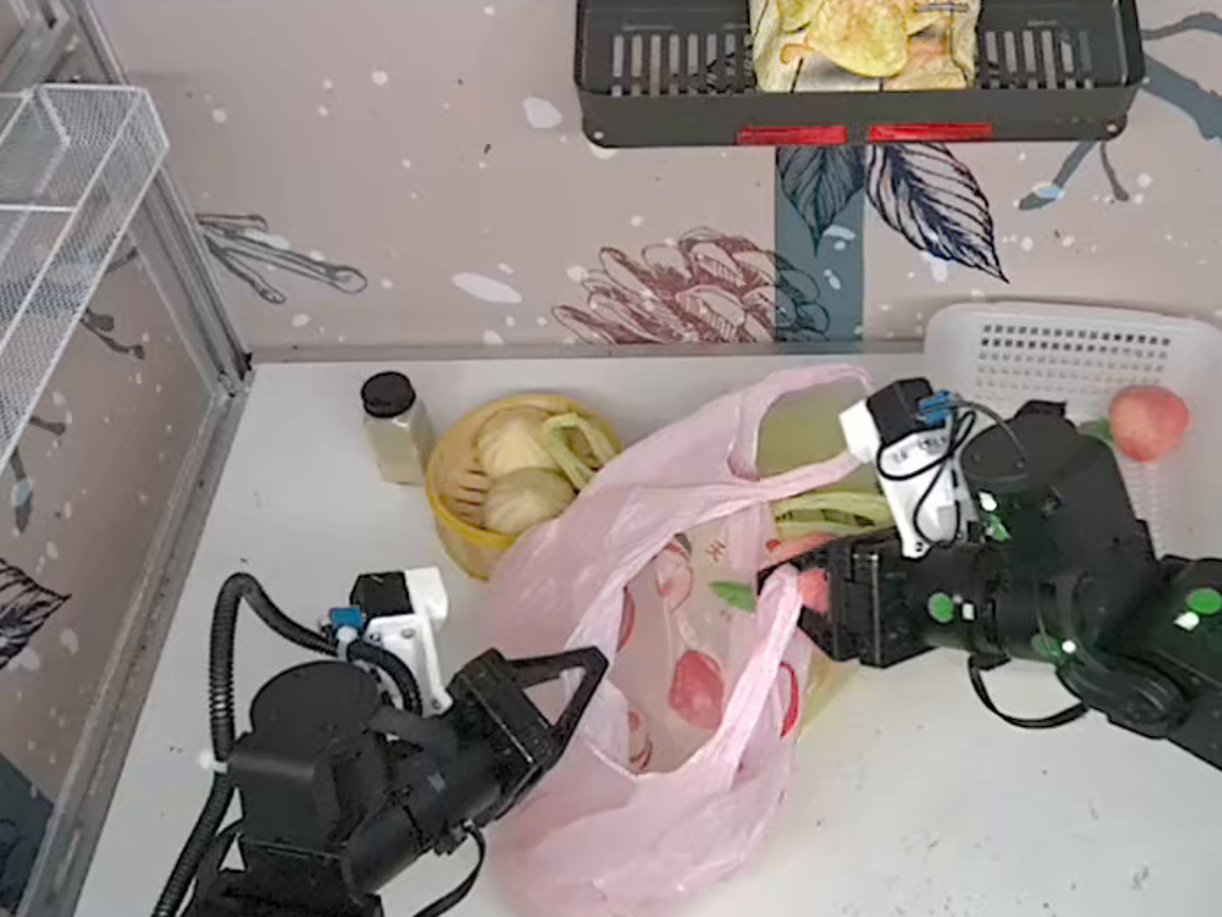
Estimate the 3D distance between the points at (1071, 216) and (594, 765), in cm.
72.8
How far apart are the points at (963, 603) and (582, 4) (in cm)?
53.9
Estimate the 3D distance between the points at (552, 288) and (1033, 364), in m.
0.462
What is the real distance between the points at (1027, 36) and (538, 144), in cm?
42.9
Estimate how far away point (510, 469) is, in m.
1.073
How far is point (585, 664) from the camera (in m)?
0.748
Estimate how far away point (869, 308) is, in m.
1.254
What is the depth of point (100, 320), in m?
1.070
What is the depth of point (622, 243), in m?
1.204
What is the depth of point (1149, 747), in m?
0.568
